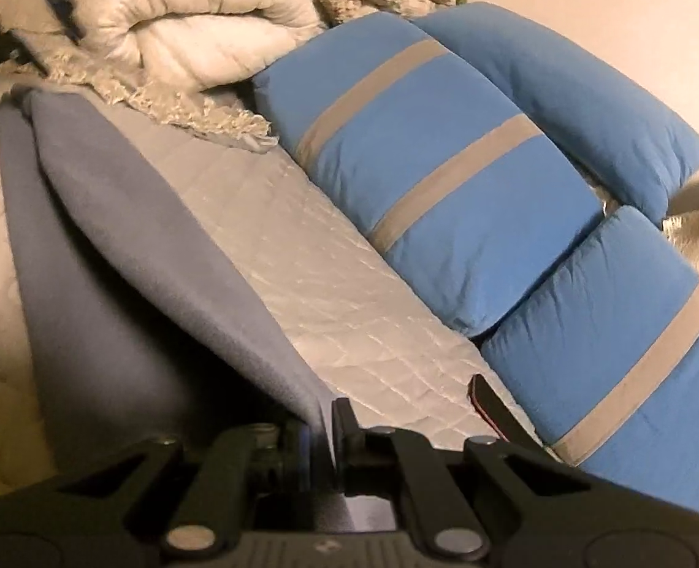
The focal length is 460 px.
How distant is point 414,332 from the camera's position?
48.9 cm

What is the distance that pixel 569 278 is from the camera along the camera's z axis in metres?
0.56

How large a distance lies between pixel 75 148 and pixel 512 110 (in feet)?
2.02

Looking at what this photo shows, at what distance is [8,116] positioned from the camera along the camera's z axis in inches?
11.81

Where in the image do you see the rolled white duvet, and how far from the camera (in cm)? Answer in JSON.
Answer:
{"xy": [203, 24], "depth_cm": 61.4}

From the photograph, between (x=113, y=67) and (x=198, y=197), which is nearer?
(x=198, y=197)

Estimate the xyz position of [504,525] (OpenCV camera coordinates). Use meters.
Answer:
(0.026, 0.039, 0.063)

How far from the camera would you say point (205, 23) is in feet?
2.02

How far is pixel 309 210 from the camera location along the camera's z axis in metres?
0.62

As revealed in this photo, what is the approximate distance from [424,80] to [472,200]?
222mm

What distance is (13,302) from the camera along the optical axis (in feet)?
0.64

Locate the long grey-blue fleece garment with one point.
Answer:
(130, 226)

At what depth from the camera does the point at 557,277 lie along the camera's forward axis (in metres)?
0.57

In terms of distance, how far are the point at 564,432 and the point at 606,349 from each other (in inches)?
4.59

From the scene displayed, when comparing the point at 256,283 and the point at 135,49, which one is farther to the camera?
the point at 135,49

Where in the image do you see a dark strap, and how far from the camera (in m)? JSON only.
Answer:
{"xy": [495, 405], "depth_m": 0.487}

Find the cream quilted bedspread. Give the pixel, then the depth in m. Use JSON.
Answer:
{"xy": [326, 282], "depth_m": 0.465}

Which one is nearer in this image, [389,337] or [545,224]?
[389,337]

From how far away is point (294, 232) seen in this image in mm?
526

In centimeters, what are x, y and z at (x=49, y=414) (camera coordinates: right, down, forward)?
(-12.9, 5.6, 16.0)

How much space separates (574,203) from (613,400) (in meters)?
0.29
